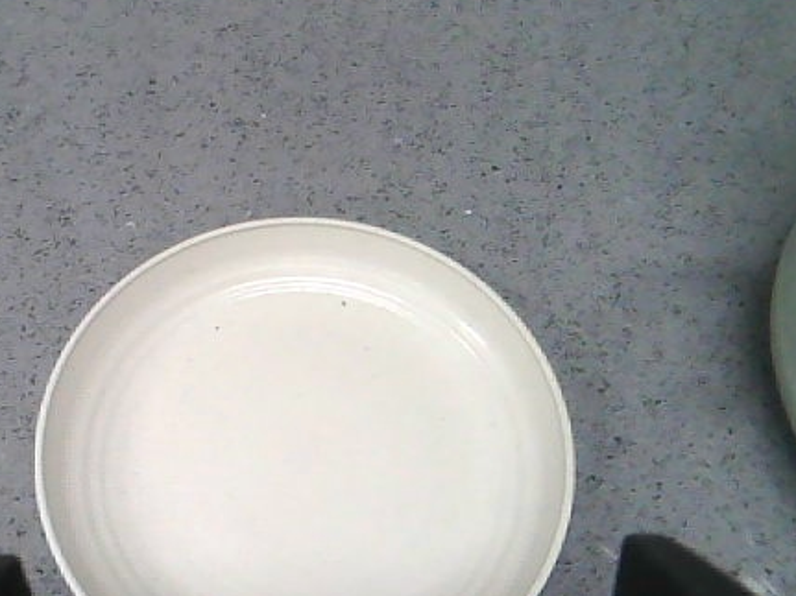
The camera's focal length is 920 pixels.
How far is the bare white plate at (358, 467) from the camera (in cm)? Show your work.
Actual size: about 19.1 cm
Edge pixels: (36, 467), (573, 467)
Apparent size = 573 - 36 = 537 px
Depth = focal length * actual size / apparent size = 920 * 19.1 / 537 = 32.7 cm
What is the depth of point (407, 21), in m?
0.481
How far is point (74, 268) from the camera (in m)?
0.396
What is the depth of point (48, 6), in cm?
47.4
